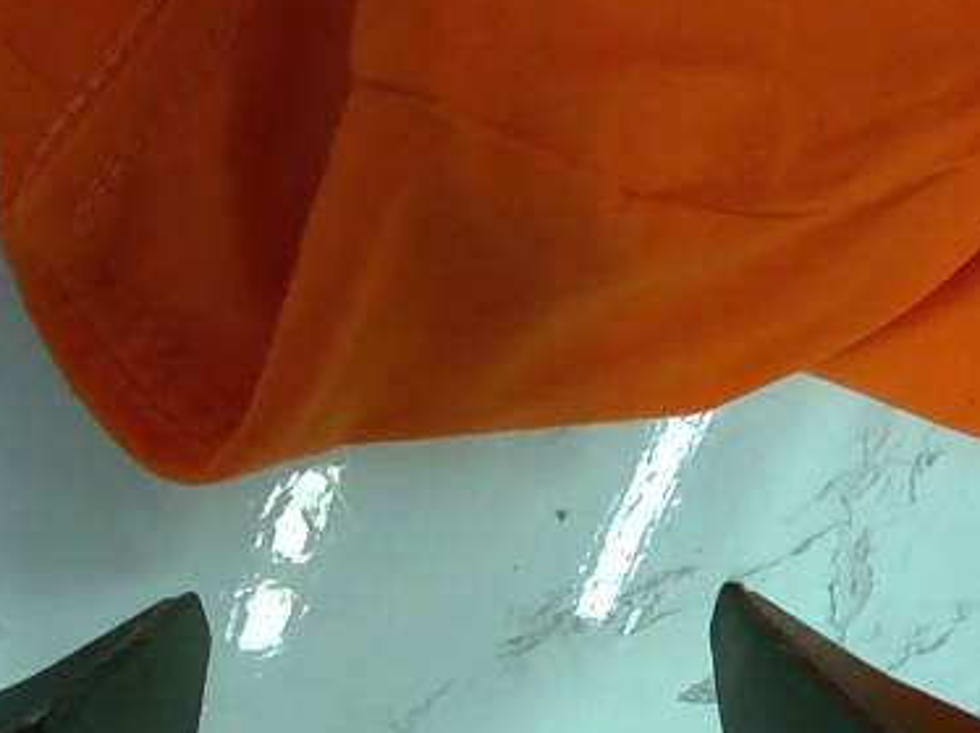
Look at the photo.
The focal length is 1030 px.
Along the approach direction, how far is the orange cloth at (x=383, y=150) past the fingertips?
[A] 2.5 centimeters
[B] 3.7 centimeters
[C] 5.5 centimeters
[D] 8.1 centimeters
[B]
